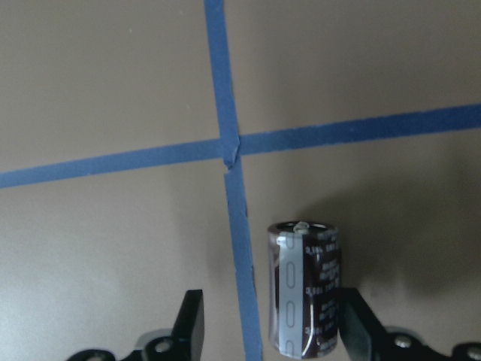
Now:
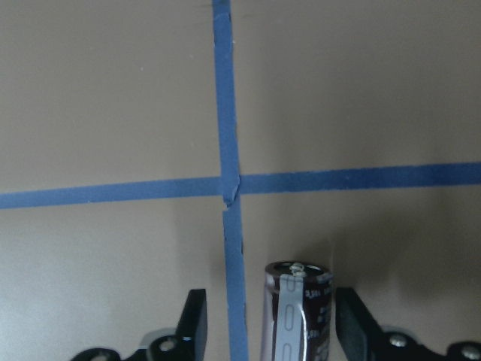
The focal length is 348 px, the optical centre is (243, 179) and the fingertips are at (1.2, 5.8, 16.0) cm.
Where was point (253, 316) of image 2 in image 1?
[261, 279]
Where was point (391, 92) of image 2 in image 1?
[394, 35]
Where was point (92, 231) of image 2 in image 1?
[93, 204]
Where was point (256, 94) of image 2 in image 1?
[251, 48]
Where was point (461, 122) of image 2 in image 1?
[471, 61]
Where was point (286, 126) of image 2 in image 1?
[285, 80]
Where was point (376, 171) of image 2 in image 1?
[382, 121]
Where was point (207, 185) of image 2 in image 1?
[206, 148]
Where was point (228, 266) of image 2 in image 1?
[233, 230]
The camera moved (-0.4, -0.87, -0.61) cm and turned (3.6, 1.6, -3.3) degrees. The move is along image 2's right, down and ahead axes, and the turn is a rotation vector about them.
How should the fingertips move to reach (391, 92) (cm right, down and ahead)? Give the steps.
Match in image 1: (394, 35)
Lens distortion: small
Corrected for the turn = (394, 35) rotated by (-3.6, -1.6, 3.3) degrees = (386, 70)
Parallax in y = 70 - 92 = -22 px
Pixels from centre = 70 - 179 = -109 px
Depth = (focal length * move down - pixels from centre * move ahead) / parallax = (348 * (-0.87) - (-109) * (-0.61)) / (-22) = (-302.76 - 66.49) / (-22) = -369.25 / (-22) = 16.8 cm
Right of the camera = (x - centre x) * depth / focal length = (391 - 243) * 16.8 / 348 = 7.1 cm
Down from the camera = (y - centre y) * depth / focal length = (92 - 179) * 16.8 / 348 = -4.2 cm
From the fingertips = (right, down, depth) - fingertips = (7.1, -4.2, 16.8) - (1.2, 5.8, 16.0) = (5.9, -10.0, 0.8) cm
Is that point where the fingertips would close? no
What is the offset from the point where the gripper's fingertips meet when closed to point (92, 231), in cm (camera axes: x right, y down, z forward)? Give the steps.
Match in image 1: (93, 204)
Lens distortion: small
Corrected for the turn = (93, 204) rotated by (-3.6, -1.6, 3.3) degrees = (79, 217)
Parallax in y = 217 - 231 = -14 px
Pixels from centre = 217 - 179 = 38 px
Depth = (focal length * move down - pixels from centre * move ahead) / parallax = (348 * (-0.87) - 38 * (-0.61)) / (-14) = (-302.76 - (-23.18)) / (-14) = -279.58 / (-14) = 20.0 cm
Right of the camera = (x - centre x) * depth / focal length = (92 - 243) * 20.0 / 348 = -8.7 cm
Down from the camera = (y - centre y) * depth / focal length = (231 - 179) * 20.0 / 348 = 3.0 cm
From the fingertips = (right, down, depth) - fingertips = (-8.7, 3.0, 20.0) - (1.2, 5.8, 16.0) = (-9.9, -2.8, 4.0) cm
Is that point where the fingertips would close? no
